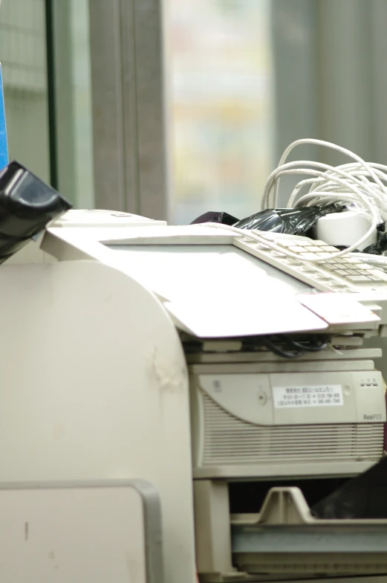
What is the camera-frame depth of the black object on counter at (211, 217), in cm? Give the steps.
Edges: (194, 219), (238, 220)
Physical size across the line of sight ≈ 7.9 cm
Size in the image = √((238 − 194)² + (220 − 219)²) = 44 px
Focal length ≈ 2950 px
Depth = focal length × physical size ÷ size in the image = 2950 × 7.9 ÷ 44 = 529.7 cm
